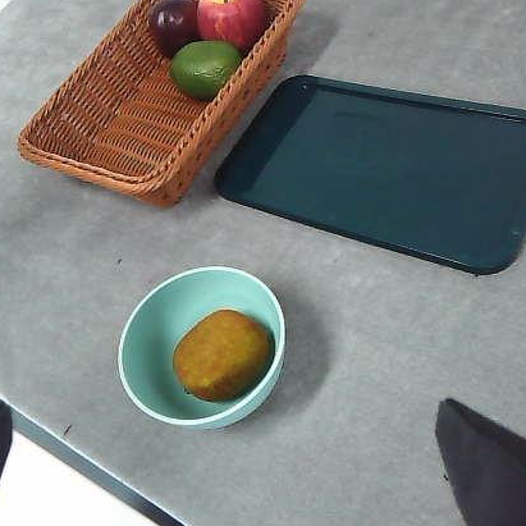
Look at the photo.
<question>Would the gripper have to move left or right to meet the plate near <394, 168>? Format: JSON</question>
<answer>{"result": "right"}</answer>
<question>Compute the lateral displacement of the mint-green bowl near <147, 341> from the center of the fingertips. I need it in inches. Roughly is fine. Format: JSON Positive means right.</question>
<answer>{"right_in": -2}</answer>
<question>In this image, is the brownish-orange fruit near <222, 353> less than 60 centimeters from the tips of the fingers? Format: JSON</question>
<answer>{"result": true}</answer>
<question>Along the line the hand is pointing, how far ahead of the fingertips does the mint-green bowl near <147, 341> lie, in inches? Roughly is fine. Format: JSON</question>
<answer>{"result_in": 11}</answer>
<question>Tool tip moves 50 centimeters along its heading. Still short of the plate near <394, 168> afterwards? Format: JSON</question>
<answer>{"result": false}</answer>
